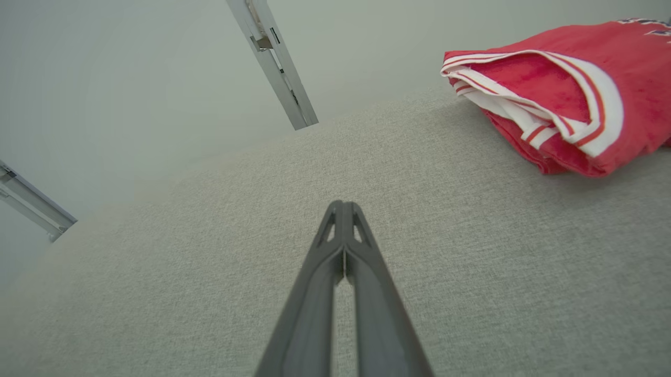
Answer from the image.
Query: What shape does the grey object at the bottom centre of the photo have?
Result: It is a long wedge that tapers towards its tip.
Query: How far into the scene is the spot at (242,280), counting from the camera? Round it.
Result: 22 cm.
Query: What distance is the spot at (132,177) from the camera at? Round it.
Result: 84 cm.
Query: How far is the spot at (188,229) from where the picture was taken? Round it.
Result: 31 cm.
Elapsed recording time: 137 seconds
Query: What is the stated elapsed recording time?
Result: 137 seconds
Query: Seen from the camera, which is farther off, the garment seen at (565,99) or the spot at (310,284)?
Result: The garment seen at (565,99).
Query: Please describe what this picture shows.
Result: The picture shows a grey gripper over a plain pale surface, with a red fabric item with white trim at the upper right and metal strips at the upper left.
